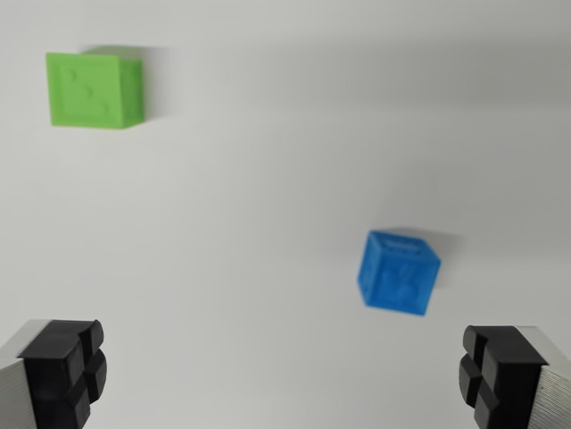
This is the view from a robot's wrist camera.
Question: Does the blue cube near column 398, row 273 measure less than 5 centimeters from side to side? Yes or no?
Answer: No

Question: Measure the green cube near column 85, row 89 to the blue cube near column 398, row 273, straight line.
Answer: 29 centimeters

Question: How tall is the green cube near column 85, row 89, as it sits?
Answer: 5 centimeters

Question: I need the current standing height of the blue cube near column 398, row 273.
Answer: 5 centimeters

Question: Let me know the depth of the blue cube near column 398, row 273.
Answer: 39 centimeters

